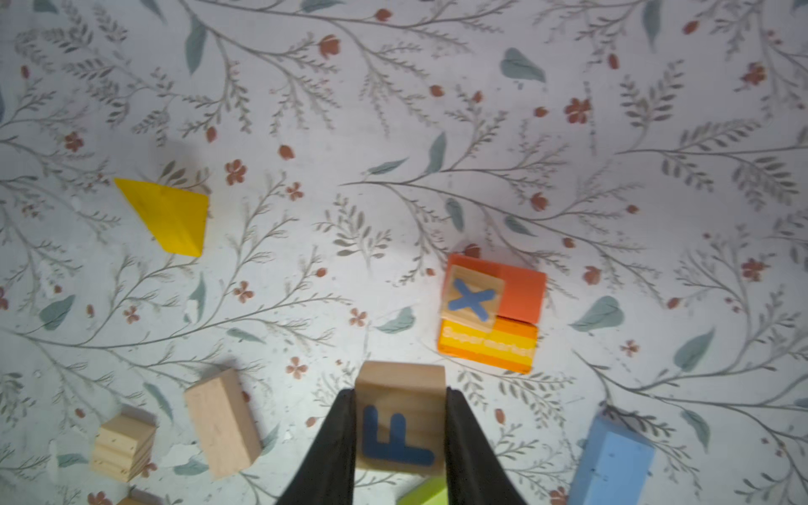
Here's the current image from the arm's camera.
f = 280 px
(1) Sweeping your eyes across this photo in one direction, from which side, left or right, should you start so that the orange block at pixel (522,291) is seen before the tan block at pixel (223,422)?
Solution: Right
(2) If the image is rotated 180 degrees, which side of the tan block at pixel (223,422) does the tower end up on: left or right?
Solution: Left
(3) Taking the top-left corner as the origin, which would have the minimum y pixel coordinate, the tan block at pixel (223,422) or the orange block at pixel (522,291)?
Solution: The orange block
